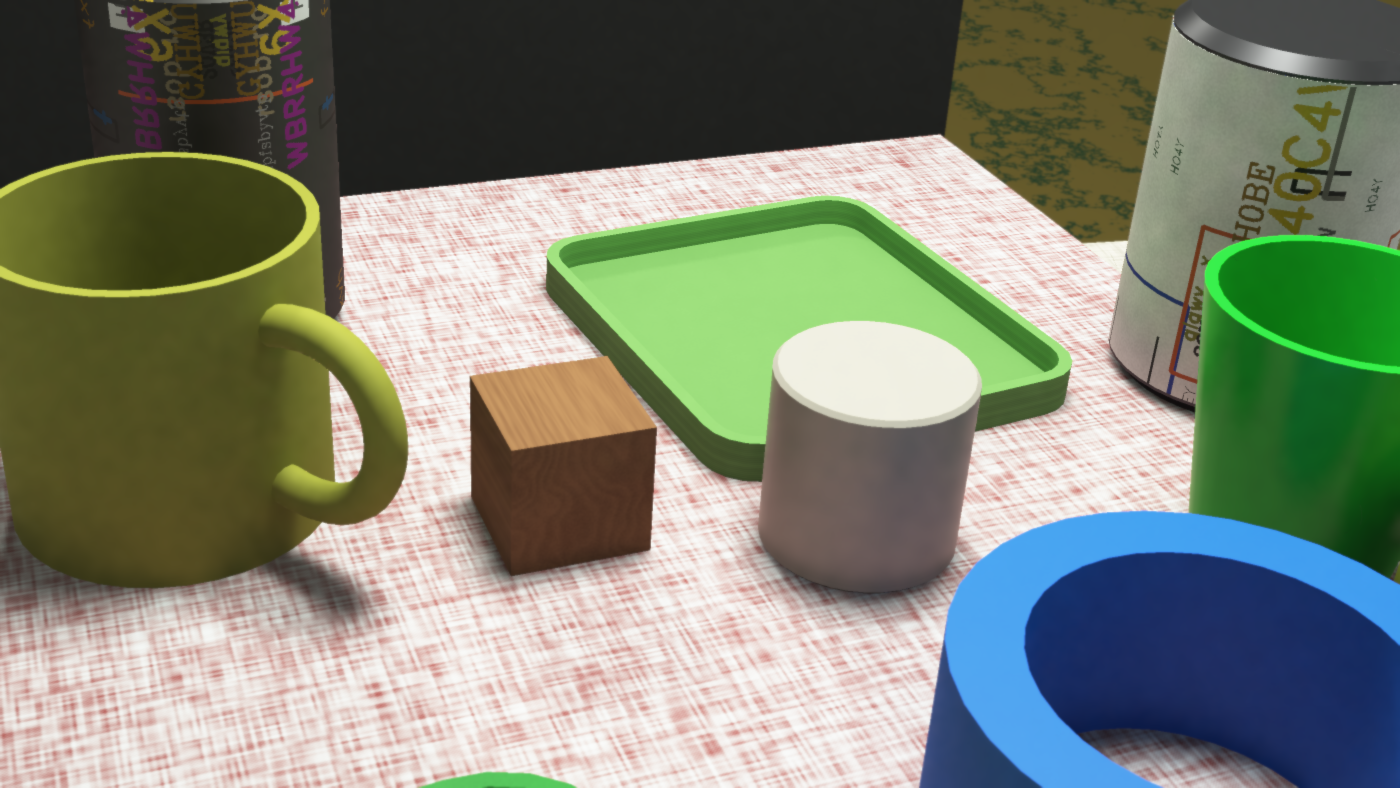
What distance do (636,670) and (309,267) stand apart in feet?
0.39

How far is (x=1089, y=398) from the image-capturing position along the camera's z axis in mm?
507

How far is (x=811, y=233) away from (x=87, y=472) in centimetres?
27.5

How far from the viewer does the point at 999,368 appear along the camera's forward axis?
513 millimetres

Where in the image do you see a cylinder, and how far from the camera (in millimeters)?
(867,455), 397 millimeters

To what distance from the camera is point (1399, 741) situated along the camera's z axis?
0.34 meters

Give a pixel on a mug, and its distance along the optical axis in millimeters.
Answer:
(177, 377), 378 millimeters

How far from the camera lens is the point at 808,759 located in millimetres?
366

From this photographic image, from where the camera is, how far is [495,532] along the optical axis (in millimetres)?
424

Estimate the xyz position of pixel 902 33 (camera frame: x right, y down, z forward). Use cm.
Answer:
(10.0, -17.8, 84.9)

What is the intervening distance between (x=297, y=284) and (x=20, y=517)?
0.296 feet

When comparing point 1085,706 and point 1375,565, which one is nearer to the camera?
point 1085,706

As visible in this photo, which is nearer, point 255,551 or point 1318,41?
point 255,551

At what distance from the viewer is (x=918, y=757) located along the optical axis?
369mm

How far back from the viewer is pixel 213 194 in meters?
0.43

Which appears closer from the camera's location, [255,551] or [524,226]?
[255,551]

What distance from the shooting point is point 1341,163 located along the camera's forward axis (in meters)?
0.45

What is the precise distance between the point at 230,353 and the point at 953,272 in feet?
0.82

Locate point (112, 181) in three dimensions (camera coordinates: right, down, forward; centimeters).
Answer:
(-14.6, -5.3, 42.8)
